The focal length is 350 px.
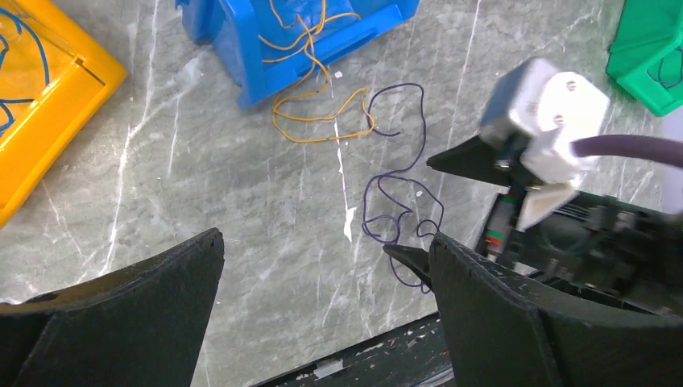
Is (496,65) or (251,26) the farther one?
(496,65)

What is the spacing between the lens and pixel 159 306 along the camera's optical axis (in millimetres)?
95

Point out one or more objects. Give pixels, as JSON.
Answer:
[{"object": "blue bin", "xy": [233, 64]}]

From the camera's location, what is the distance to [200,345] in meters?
0.125

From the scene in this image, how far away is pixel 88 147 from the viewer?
0.767 ft

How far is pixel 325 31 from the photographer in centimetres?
29.6

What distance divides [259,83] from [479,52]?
0.278 m

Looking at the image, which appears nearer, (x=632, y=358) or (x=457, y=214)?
(x=632, y=358)

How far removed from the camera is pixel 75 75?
0.192 metres

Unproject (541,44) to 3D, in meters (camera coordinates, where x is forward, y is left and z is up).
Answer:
(0.425, -0.248, 0.186)

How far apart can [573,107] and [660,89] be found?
1.556ft

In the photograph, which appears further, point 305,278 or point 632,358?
point 305,278

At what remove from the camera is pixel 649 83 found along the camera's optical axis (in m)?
0.461

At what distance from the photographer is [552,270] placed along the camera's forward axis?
0.677 feet

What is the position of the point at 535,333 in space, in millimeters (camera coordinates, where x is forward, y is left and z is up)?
(68, -38, -27)

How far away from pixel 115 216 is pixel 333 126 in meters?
0.183

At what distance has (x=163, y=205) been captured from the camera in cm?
25.7

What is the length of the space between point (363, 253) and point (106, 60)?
0.248 metres
